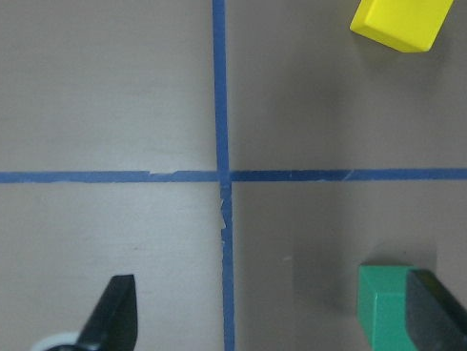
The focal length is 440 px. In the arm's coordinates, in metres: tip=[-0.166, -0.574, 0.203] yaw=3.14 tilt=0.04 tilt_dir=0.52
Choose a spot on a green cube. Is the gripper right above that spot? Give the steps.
Green cube: pixel (381, 291)
Where the gripper would land: (256, 161)
Gap right in the image: about 0.094 m
Gap up in the image: about -0.094 m
Image right, in the arm's axes = (cos(yaw), sin(yaw)) = (cos(3.14), sin(3.14)) = (-1.000, 0.002)
Image up, in the arm's axes = (-sin(yaw), cos(yaw)) = (-0.002, -1.000)
Move = gap right * image right + gap up * image up = 0.094 * (-1.000, 0.002) + (-0.094) * (-0.002, -1.000) = (-0.094, 0.094) m
Goal = tip + move = (-0.166, -0.574) + (-0.094, 0.094) = (-0.260, -0.480) m
Distance to move = sqrt((-0.094)^2 + 0.094^2) = 0.133 m
Lined up (within 0.02 m)? 0.133 >= 0.02, so no
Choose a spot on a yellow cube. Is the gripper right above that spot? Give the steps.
Yellow cube: pixel (405, 5)
Where the gripper would land: (256, 161)
Gap right in the image: about 0.100 m
Gap up in the image: about 0.118 m
Image right, in the arm's axes = (cos(yaw), sin(yaw)) = (cos(3.14), sin(3.14)) = (-1.000, 0.002)
Image up, in the arm's axes = (-sin(yaw), cos(yaw)) = (-0.002, -1.000)
Move = gap right * image right + gap up * image up = 0.100 * (-1.000, 0.002) + 0.118 * (-0.002, -1.000) = (-0.100, -0.118) m
Goal = tip + move = (-0.166, -0.574) + (-0.100, -0.118) = (-0.266, -0.692) m
Distance to move = sqrt((-0.100)^2 + (-0.118)^2) = 0.155 m
Lined up (within 0.02 m)? 0.155 >= 0.02, so no
